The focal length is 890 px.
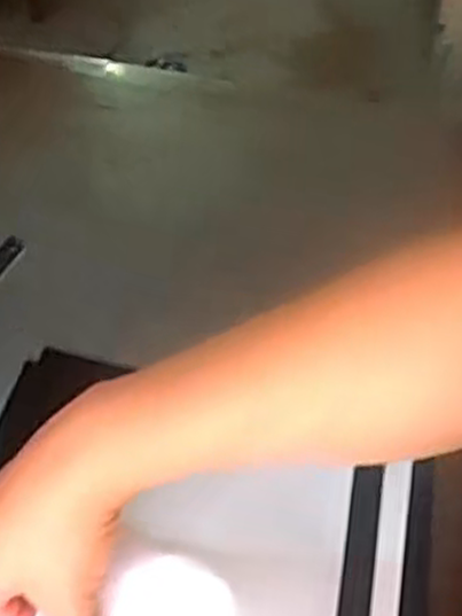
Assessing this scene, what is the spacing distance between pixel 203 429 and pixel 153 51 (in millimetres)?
1915

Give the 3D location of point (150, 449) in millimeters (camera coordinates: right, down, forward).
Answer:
(-32, 57, 354)

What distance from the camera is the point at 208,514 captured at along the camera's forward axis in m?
0.458

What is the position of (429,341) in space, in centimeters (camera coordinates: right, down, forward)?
(7.1, 1.2, 31.7)

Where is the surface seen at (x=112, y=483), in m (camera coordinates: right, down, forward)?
(-0.048, 0.071, 0.358)

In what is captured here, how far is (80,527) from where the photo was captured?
361 millimetres

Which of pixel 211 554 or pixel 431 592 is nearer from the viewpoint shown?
pixel 211 554

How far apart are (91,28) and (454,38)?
1.002m

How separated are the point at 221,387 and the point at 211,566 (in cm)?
14.3

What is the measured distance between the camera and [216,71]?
201.0 cm

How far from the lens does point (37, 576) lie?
1.219 ft

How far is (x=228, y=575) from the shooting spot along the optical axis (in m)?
0.444

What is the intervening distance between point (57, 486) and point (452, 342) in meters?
0.167

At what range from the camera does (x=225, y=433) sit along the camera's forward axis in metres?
0.350

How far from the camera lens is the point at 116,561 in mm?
442

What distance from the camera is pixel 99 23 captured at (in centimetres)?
206.2

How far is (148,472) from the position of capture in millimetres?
357

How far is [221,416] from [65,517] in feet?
0.257

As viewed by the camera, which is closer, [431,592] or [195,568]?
[195,568]

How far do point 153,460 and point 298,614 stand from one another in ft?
0.449
